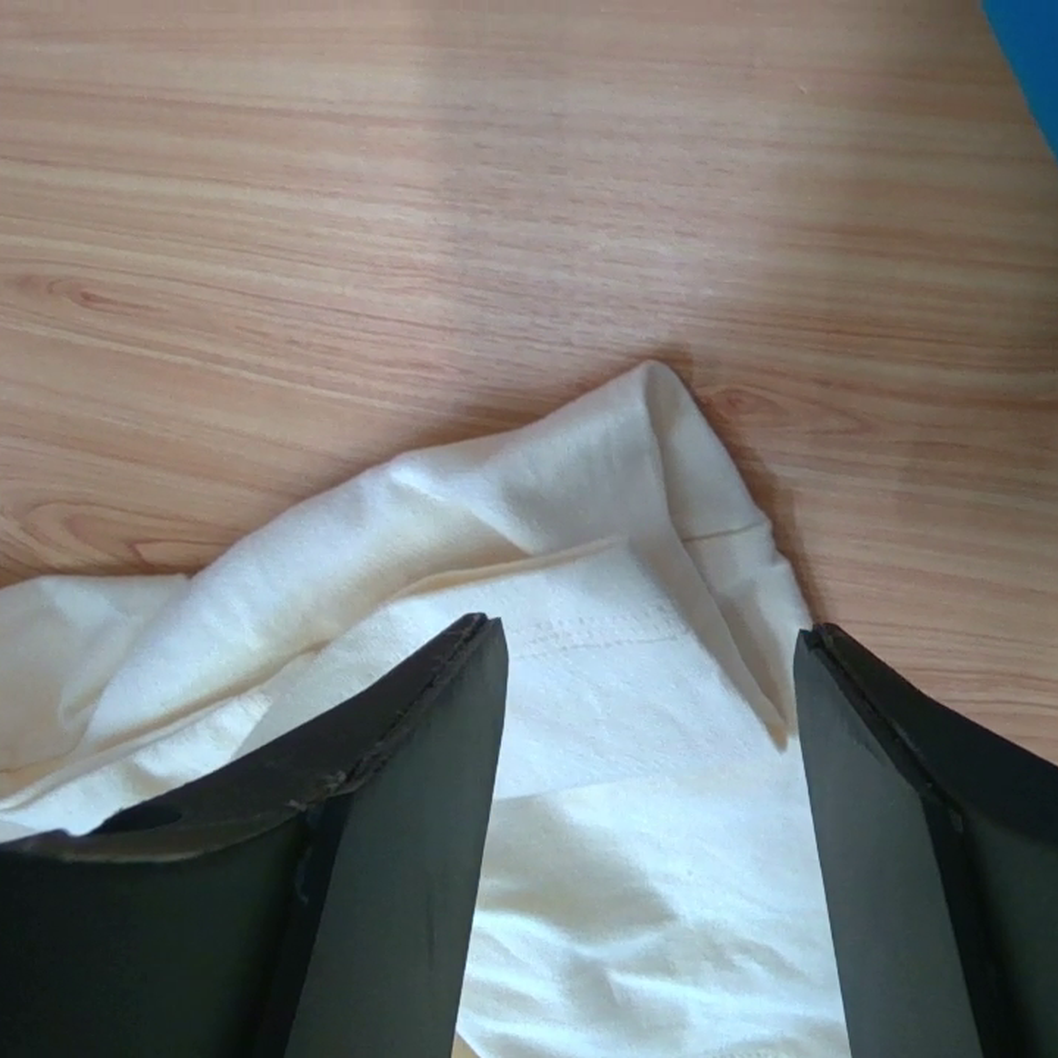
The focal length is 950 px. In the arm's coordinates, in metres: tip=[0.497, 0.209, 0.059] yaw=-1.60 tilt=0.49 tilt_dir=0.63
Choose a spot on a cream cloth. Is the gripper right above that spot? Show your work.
Cream cloth: at (16, 710)
Spot straight below the gripper: (701, 534)
Offset right in the picture: about -0.194 m
Offset up in the picture: about -0.081 m
Picture right, in the arm's axes = (cos(yaw), sin(yaw)) = (cos(-1.60), sin(-1.60)) = (-0.029, -1.000)
Picture up, in the arm's axes = (-sin(yaw), cos(yaw)) = (1.000, -0.029)
Move = offset right * picture right + offset up * picture up = -0.194 * (-0.029, -1.000) + (-0.081) * (1.000, -0.029) = (-0.075, 0.196) m
New position = tip + move = (0.497, 0.209) + (-0.075, 0.196) = (0.422, 0.405) m
Length of the move = sqrt((-0.075)^2 + 0.196^2) = 0.210 m
Lined up (within 0.02 m)? 0.210 >= 0.02, so no
